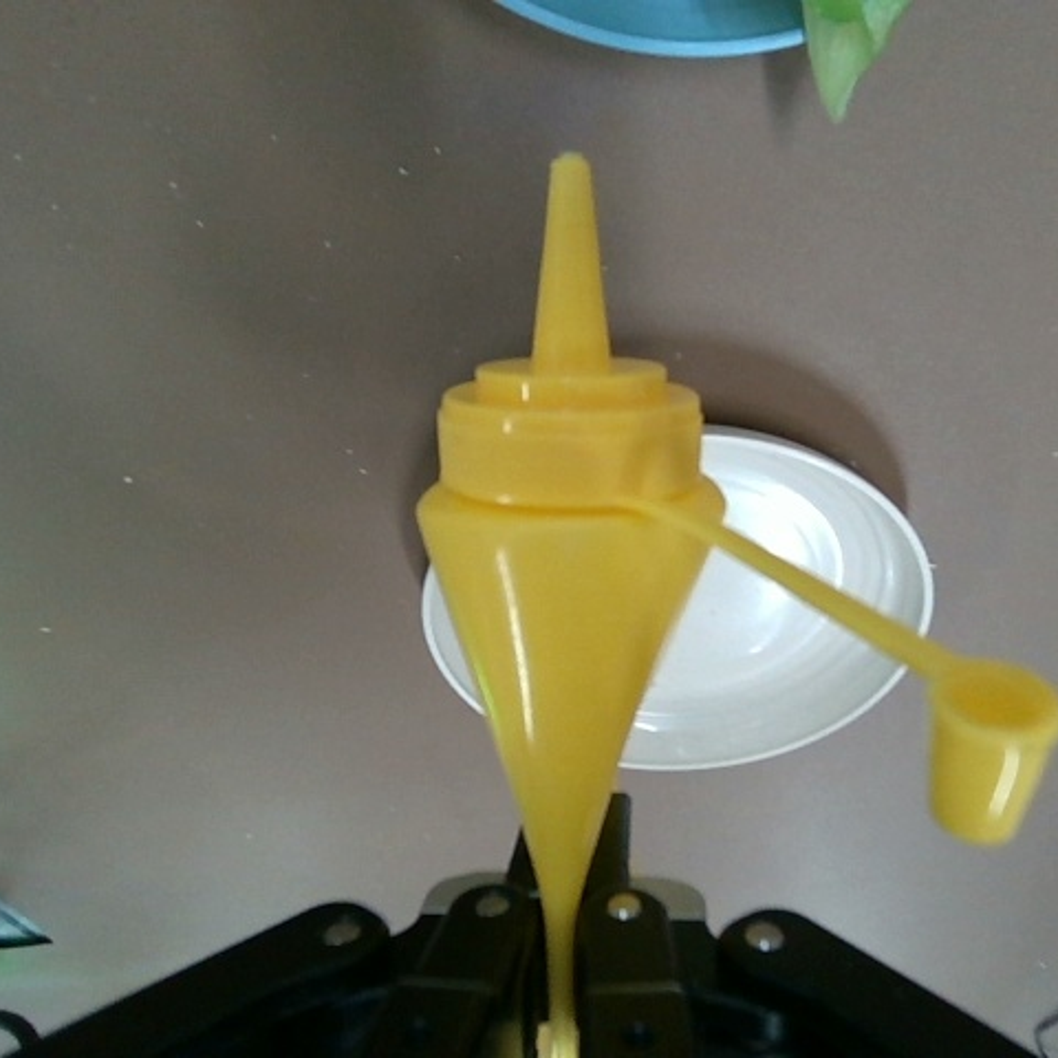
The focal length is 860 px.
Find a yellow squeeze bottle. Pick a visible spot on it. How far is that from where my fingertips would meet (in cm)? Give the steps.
Where the fingertips would meet: pixel (584, 843), depth ≈ 16.4 cm
Yellow squeeze bottle: pixel (563, 585), depth ≈ 11.7 cm
Forward = object depth − fingertip depth = 11.7 − 16.4 = -4.7 cm
Right of the fingertips ≈ 0.0 cm
Down from the fingertips ≈ -5.3 cm
Total distance = √(forward² + right² + down²) = √((-4.7)² + 0.0² + (-5.3)²) = 7.1 cm
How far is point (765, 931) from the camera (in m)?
0.108
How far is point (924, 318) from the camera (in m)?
0.274
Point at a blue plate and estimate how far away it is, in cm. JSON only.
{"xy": [638, 34], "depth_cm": 19.9}
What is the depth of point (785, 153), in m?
0.240
